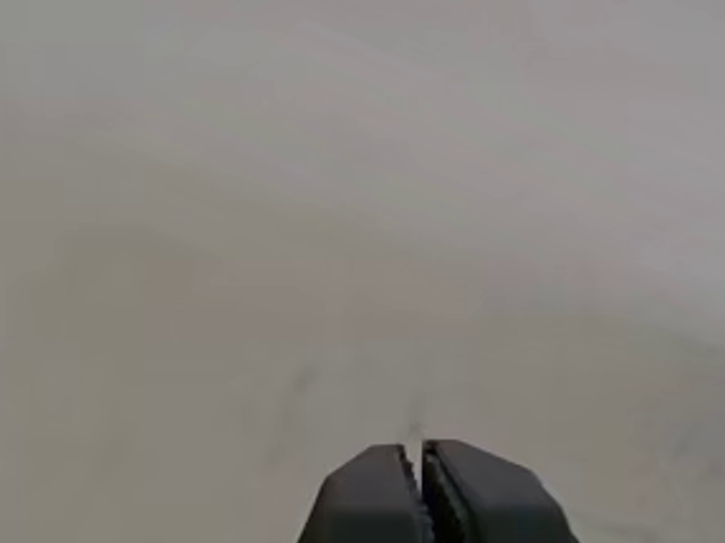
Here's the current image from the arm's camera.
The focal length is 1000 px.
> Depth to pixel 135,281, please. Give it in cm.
Somewhere near 18.8 cm.
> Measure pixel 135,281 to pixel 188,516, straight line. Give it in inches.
Estimated: 2.4 in.
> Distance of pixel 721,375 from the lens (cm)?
Pixel 721,375 sits about 21.9 cm away.
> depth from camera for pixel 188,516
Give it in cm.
The camera is 14.0 cm from pixel 188,516.
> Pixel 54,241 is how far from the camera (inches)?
The depth is 7.6 in.
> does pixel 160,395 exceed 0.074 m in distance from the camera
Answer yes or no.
yes
